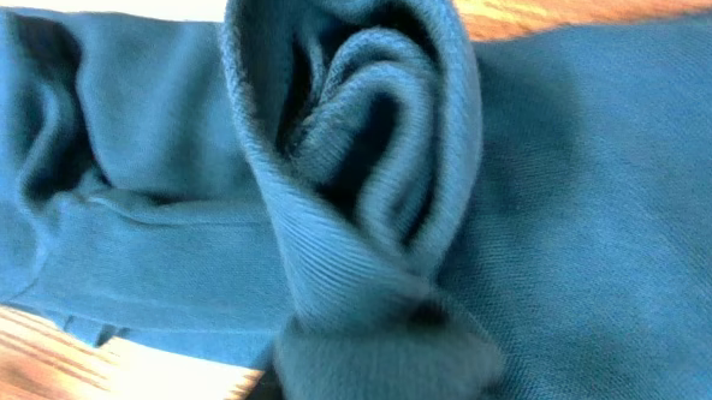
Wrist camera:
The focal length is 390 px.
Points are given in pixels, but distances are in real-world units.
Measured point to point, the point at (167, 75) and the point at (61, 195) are 7.4 cm apart.
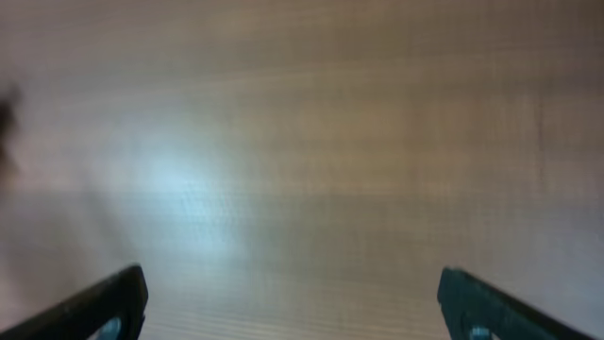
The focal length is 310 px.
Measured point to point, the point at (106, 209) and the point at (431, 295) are 37.0 cm apart.
